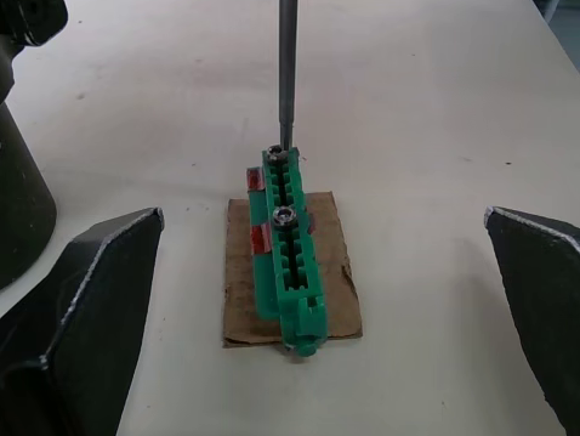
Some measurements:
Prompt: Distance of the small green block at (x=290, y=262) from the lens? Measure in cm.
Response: About 9.5cm

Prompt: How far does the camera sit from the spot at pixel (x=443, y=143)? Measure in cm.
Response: About 13.2cm

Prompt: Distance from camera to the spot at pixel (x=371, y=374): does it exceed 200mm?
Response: Nope

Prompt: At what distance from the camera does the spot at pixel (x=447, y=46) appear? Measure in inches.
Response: About 6.7in

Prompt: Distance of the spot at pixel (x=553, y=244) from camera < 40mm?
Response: Nope

